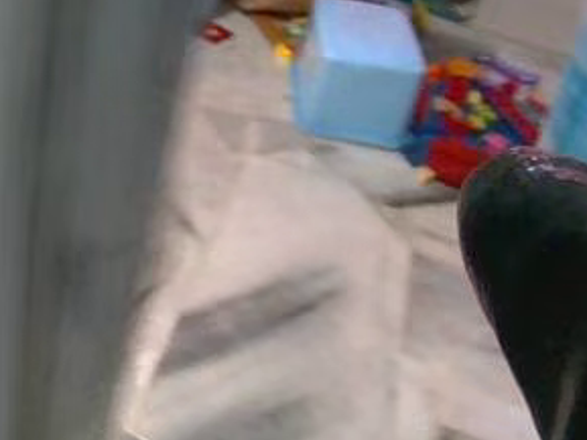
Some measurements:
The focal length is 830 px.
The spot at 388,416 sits 118.6 centimetres from the camera.
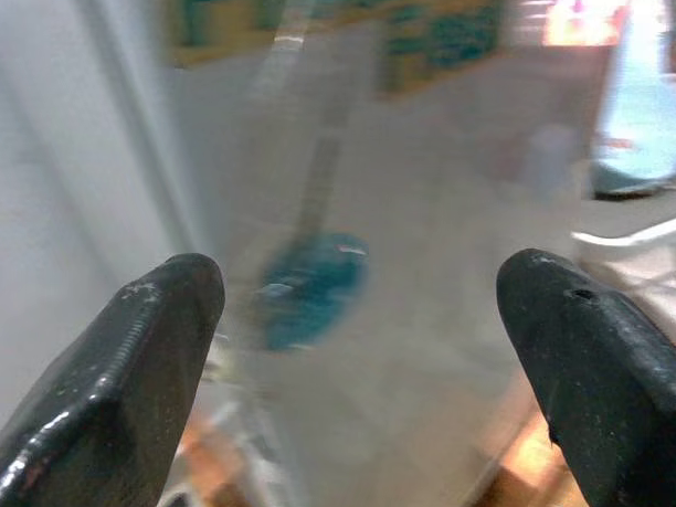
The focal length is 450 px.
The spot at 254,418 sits 28.7 centimetres from the camera.
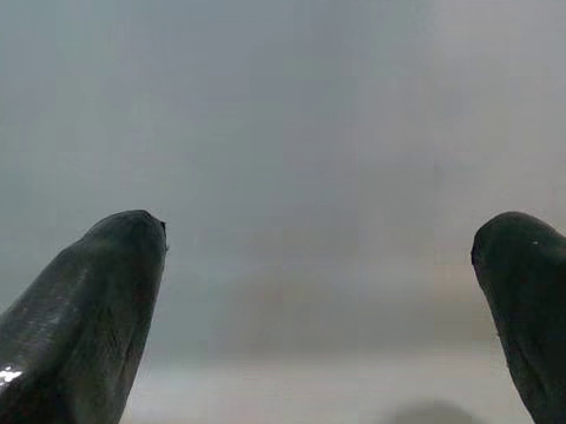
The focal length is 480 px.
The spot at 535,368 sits 7.7 centimetres from the camera.
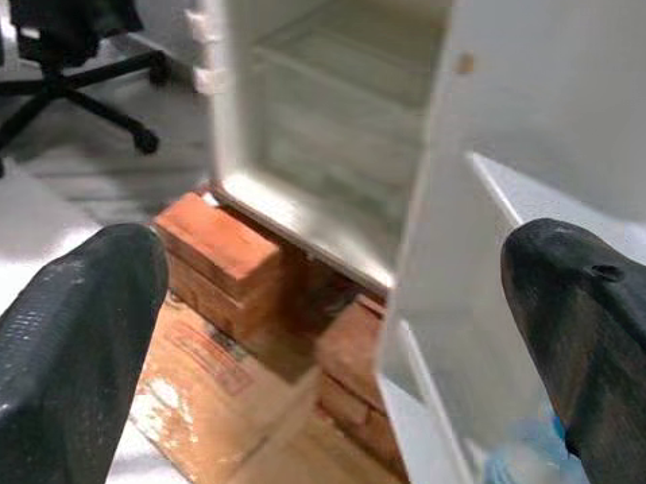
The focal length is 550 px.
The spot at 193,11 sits 69.9 centimetres from the camera.
